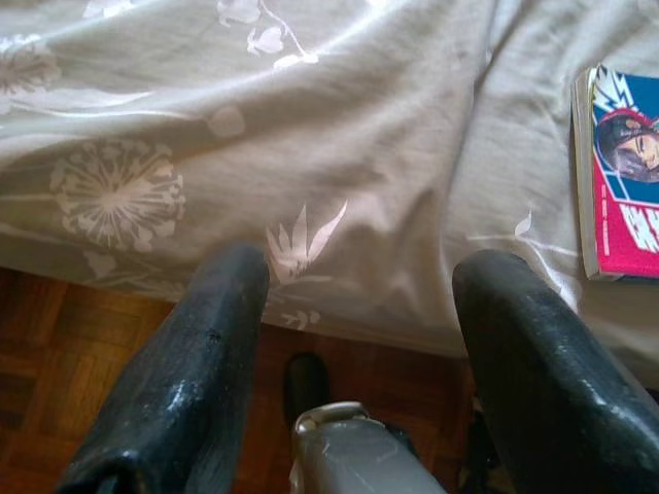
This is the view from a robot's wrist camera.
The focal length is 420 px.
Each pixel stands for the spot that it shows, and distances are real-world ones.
the point at (627, 177) → the point at (166, 35) length:
329 millimeters.
the book observed depth:
282 millimeters.
viewer distance to the point at (28, 395):
676 millimeters.
